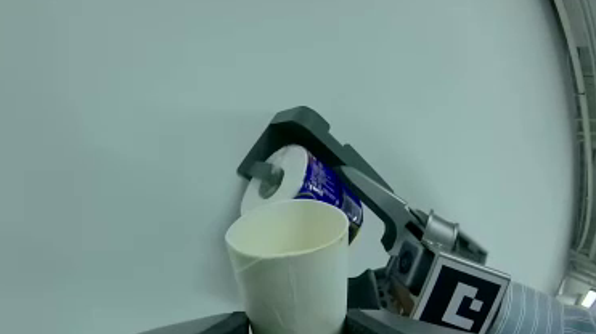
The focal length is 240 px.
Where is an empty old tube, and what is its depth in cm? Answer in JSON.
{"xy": [291, 267], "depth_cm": 8.5}
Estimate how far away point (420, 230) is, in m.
0.207
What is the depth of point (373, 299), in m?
0.221
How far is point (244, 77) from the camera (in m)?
0.291
